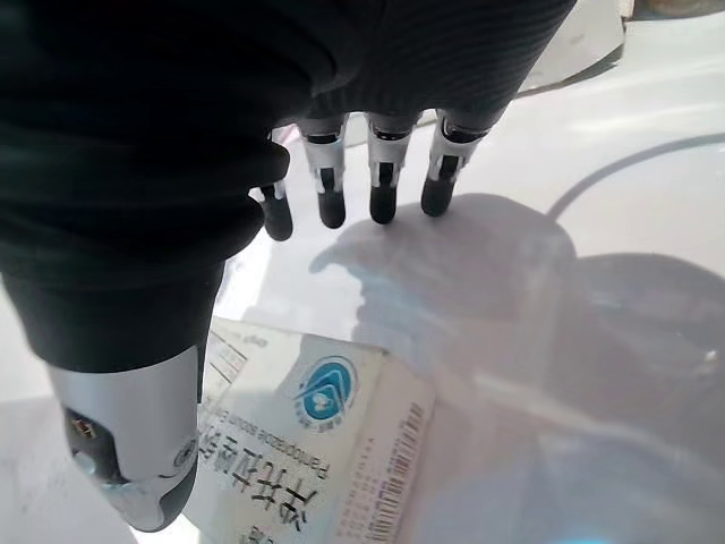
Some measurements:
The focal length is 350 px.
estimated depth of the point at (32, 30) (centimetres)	3
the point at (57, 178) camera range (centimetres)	4
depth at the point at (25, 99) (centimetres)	4
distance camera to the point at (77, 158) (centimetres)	4
